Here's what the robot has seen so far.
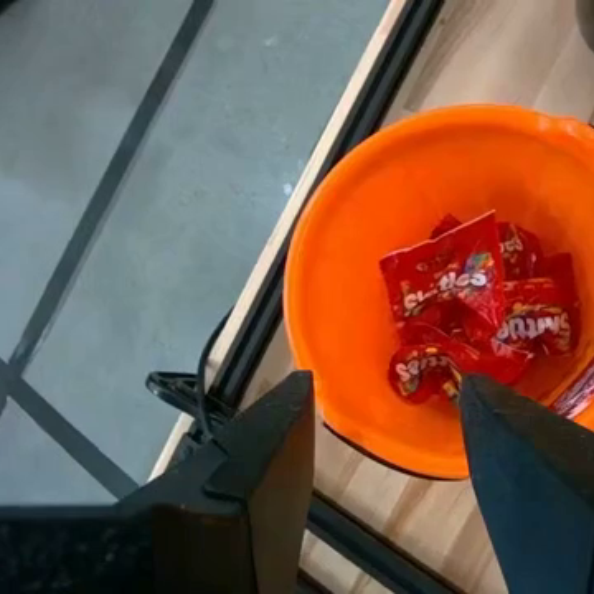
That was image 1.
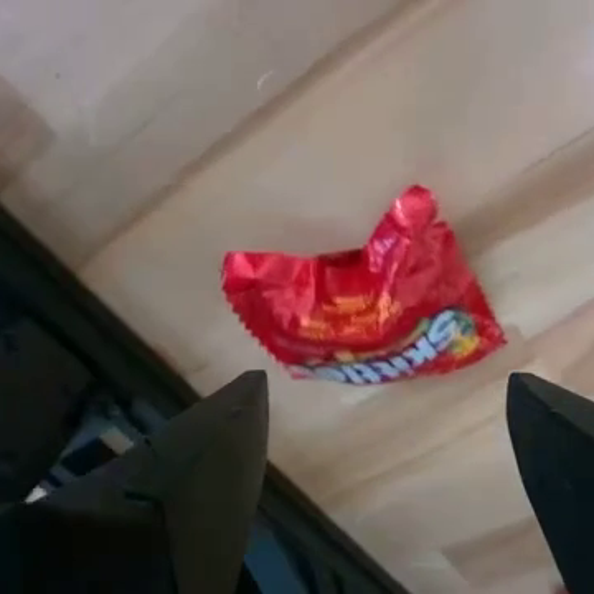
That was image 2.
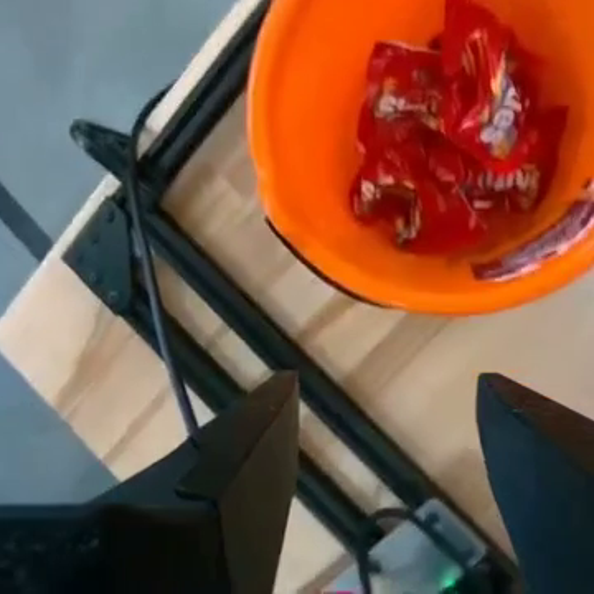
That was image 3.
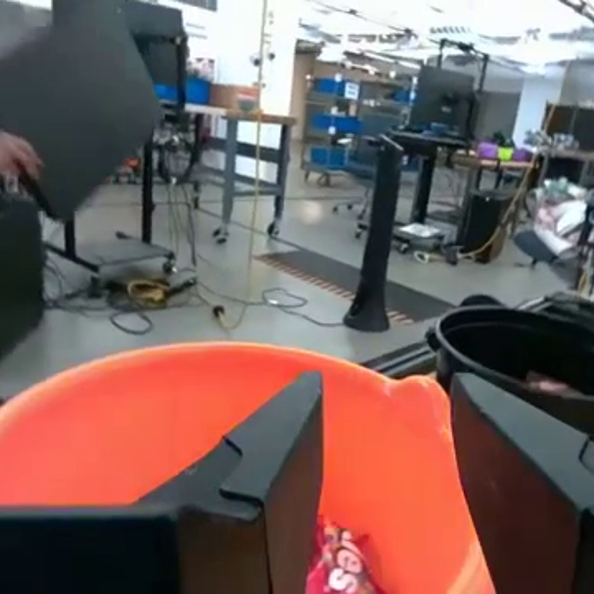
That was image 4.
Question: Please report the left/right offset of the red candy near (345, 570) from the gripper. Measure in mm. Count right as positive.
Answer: -9

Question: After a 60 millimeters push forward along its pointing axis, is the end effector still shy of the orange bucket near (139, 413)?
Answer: Yes.

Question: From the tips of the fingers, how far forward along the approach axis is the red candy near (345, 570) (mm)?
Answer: 64

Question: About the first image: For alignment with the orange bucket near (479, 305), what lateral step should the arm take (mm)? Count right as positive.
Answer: +59

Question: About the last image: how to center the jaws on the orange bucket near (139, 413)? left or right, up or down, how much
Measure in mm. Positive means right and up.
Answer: (-95, -65)

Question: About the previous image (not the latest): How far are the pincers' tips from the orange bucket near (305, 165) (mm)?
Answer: 166

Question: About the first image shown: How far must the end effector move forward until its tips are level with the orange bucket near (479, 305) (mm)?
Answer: 159

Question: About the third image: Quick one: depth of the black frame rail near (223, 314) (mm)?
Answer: 369

